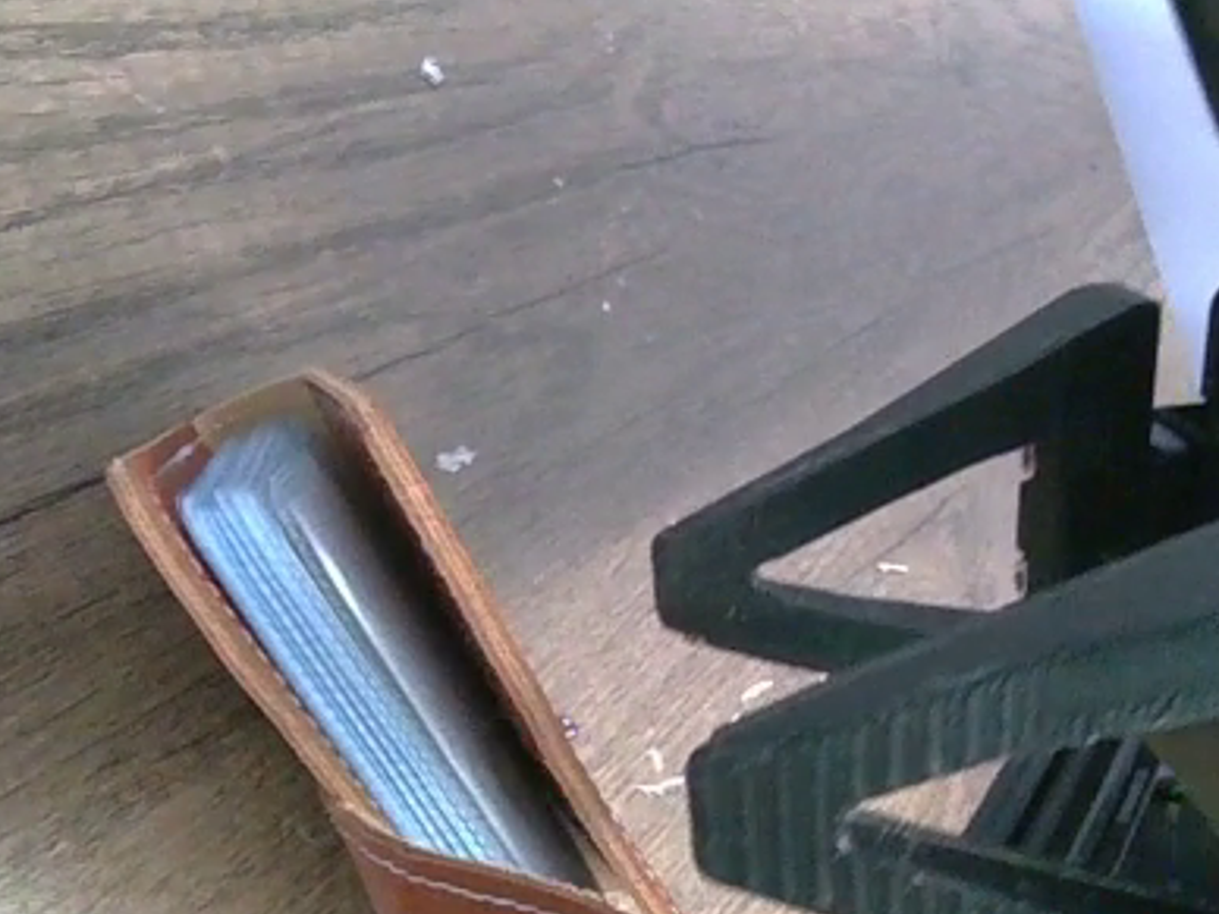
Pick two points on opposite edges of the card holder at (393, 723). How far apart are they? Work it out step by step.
Real size ≈ 3.3 cm
Opposite edges: (312, 772), (517, 650)
Size in the image = √((517 − 312)² + (772 − 650)²) = 239 px
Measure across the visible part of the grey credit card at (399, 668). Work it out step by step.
Real size ≈ 2.2 cm
Opposite edges: (321, 725), (454, 630)
Size in the image = √((454 − 321)² + (725 − 630)²) = 163 px
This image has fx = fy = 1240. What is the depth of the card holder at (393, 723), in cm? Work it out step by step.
Distance from the camera = focal length × real size / size in the image = 1240 × 3.3 / 239 = 17.1 cm
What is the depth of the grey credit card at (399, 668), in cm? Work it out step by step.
Distance from the camera = focal length × real size / size in the image = 1240 × 2.2 / 163 = 16.7 cm
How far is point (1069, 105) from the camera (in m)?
0.534
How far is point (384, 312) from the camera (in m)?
0.218
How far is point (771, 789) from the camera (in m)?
0.118
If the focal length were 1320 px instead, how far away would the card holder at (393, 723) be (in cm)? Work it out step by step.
Distance from the camera = focal length × real size / size in the image = 1320 × 3.3 / 239 = 18.2 cm
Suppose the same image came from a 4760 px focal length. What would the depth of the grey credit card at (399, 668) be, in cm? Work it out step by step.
Distance from the camera = focal length × real size / size in the image = 4760 × 2.2 / 163 = 64.2 cm
